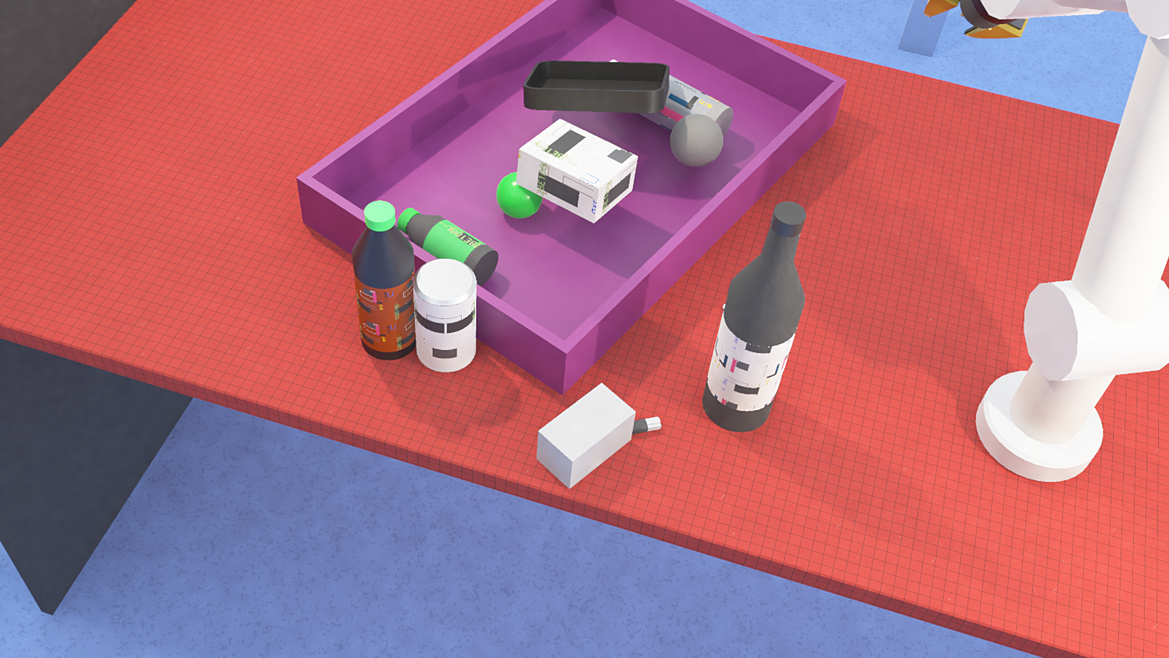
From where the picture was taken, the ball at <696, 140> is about 1.53 meters away.
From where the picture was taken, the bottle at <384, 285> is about 1.28 meters away.
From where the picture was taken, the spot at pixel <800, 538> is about 1.27 meters away.
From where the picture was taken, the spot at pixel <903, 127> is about 1.69 meters away.
